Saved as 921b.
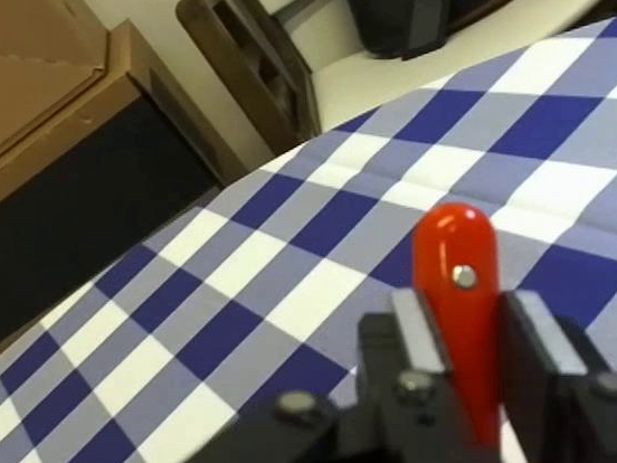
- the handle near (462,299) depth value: 16.3 cm
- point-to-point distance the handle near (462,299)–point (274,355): 23.2 cm
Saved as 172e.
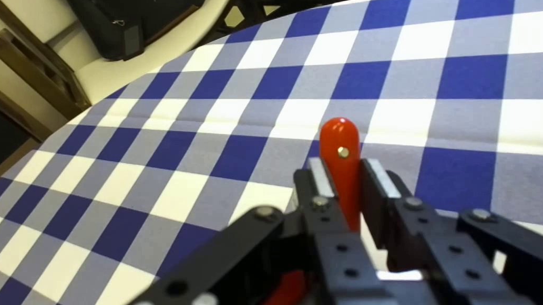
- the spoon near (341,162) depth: 16.3 cm
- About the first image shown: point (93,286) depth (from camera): 59.5 cm
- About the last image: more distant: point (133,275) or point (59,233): point (59,233)
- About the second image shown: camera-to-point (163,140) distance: 38.8 cm
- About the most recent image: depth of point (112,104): 48.3 cm
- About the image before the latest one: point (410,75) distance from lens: 98.0 cm
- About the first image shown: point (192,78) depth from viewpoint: 123.1 cm
